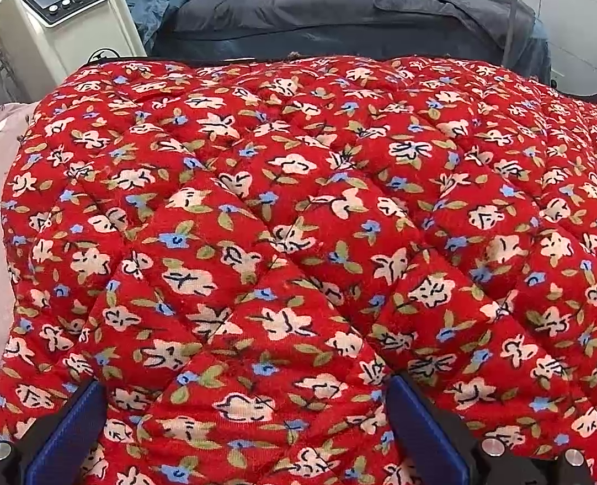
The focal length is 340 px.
- Where along the depth axis is the surface at x=112, y=38, counting from the camera?
a. 34.9 centimetres b. 76.1 centimetres
- b. 76.1 centimetres
- Can you tell how far the surface at x=72, y=42 is from the camera?
a. 65.4 centimetres b. 33.0 centimetres c. 129.7 centimetres
- a. 65.4 centimetres
- Give me the range from the camera to the surface at x=35, y=29.
a. 53.9 centimetres b. 28.5 centimetres
- a. 53.9 centimetres
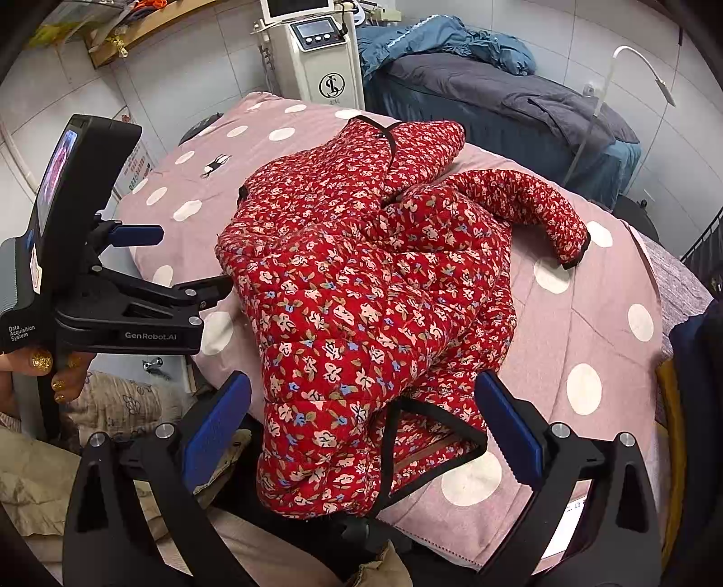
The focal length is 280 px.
- Where along the depth axis is the surface at x=275, y=484, counting from the camera?
a. 14.2 centimetres b. 21.9 centimetres
- a. 14.2 centimetres
- Can you tell how far the surface at x=485, y=79 is from the camera?
a. 43.7 centimetres b. 78.1 centimetres
- b. 78.1 centimetres
- Give me the range from the camera to the surface at x=392, y=86.
a. 115.8 centimetres b. 56.8 centimetres
- a. 115.8 centimetres
